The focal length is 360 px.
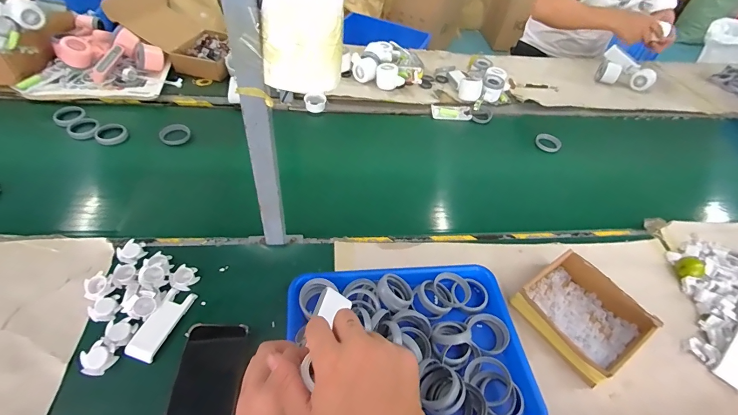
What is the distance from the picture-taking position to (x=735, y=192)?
3.021ft

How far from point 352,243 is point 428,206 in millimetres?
446

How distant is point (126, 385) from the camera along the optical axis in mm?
466

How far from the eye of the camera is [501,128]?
97.4cm

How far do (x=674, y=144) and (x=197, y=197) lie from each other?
126.5 cm

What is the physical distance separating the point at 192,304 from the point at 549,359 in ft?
1.81

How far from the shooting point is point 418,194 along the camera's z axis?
1036 mm

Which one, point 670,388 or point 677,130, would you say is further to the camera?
point 677,130

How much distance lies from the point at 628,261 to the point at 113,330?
0.89m

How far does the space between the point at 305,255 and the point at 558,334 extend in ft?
1.35

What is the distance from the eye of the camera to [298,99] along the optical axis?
3.038ft

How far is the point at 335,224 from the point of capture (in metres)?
1.06

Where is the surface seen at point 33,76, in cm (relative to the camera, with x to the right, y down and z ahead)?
(-82.7, -32.3, 88.6)

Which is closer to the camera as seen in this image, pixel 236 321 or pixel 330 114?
pixel 236 321

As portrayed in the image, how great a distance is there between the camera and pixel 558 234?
28.76 inches

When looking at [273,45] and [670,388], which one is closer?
[273,45]

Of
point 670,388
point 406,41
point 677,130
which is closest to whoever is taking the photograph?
point 670,388

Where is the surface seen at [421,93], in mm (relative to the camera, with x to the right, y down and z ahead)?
(151, -326, 1024)

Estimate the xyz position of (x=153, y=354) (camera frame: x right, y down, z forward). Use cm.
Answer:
(-29.5, 20.1, 49.2)

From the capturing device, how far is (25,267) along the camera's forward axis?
0.56m

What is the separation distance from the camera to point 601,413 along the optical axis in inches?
19.92

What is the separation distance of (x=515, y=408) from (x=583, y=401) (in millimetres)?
122

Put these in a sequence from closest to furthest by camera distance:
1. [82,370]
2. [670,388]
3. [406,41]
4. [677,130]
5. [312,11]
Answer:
1. [312,11]
2. [82,370]
3. [670,388]
4. [677,130]
5. [406,41]
